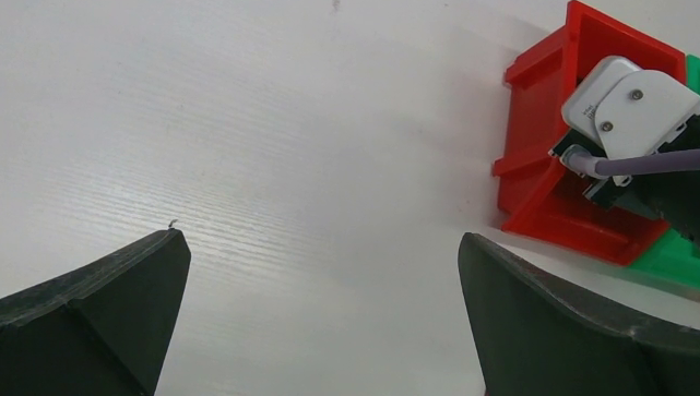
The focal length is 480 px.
Comparing how far point (1, 87) and point (182, 4) are from the camera, the farther is point (182, 4).
In the real scene, point (1, 87) and point (308, 339) are separated by 254 mm, point to point.
The segment joining point (146, 218) and point (329, 278) has a length of 129 mm.
Point (308, 339) sits 322 mm from the camera.
The camera sees point (267, 384) at a depth of 308 mm.
Measured in 3D, the distance from point (267, 384) to point (182, 4) is 271 mm.
The z-distance from the camera to point (146, 218) is 301 mm.
